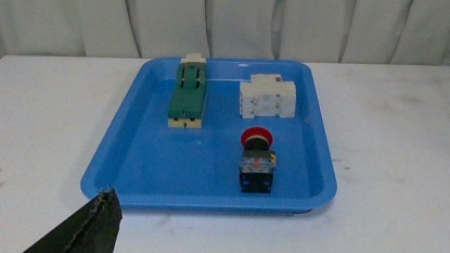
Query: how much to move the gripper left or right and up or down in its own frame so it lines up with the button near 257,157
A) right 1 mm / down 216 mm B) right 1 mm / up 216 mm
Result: A) right 1 mm / down 216 mm
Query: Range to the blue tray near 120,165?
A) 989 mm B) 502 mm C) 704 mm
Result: B) 502 mm
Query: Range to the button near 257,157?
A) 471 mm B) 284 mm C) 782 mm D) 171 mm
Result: A) 471 mm
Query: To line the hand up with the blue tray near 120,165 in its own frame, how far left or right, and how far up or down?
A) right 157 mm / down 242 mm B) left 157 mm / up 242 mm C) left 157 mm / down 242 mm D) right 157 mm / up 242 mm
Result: C) left 157 mm / down 242 mm
